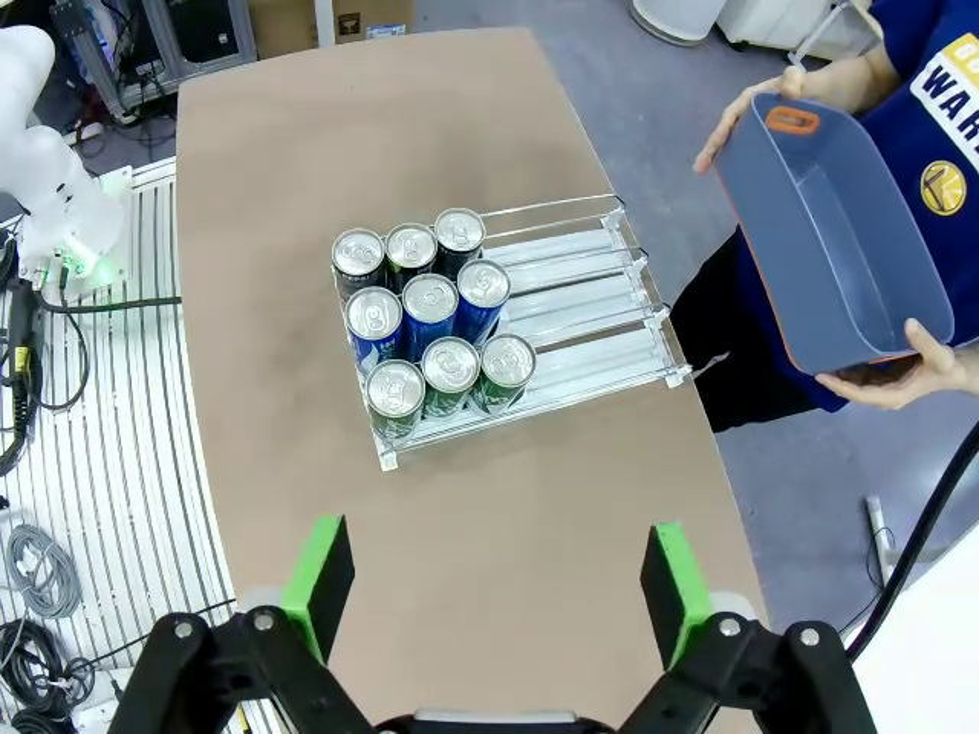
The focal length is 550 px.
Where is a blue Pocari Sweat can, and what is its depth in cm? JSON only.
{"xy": [372, 309], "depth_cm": 48.4}
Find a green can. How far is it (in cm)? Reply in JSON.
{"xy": [395, 383], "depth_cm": 46.8}
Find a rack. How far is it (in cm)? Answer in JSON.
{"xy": [583, 305], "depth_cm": 66.9}
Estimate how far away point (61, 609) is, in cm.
56.2
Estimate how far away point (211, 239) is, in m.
0.629
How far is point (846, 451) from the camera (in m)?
1.677
